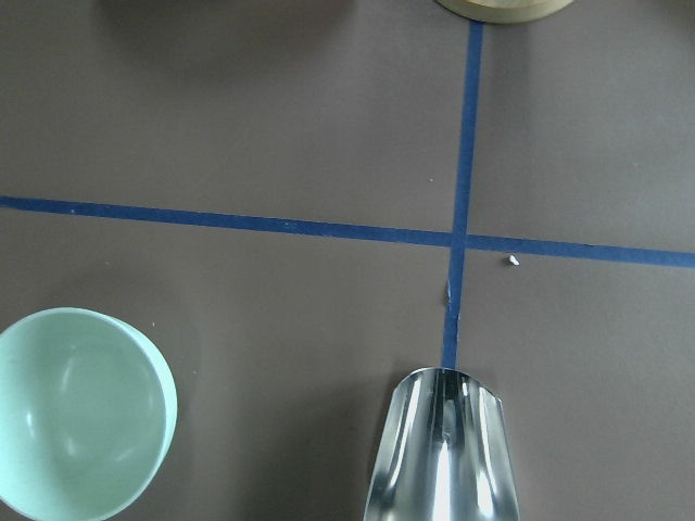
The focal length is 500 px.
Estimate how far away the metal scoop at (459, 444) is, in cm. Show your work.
Real size ≈ 8.2 cm
Edges: (380, 444), (506, 444)
Size in the image = 506 − 380 = 126 px
Distance from the camera = focal length × real size ÷ size in the image = 500 × 8.2 ÷ 126 = 32.5 cm
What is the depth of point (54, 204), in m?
0.381
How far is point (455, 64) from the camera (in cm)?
35.7
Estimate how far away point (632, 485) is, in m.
0.332
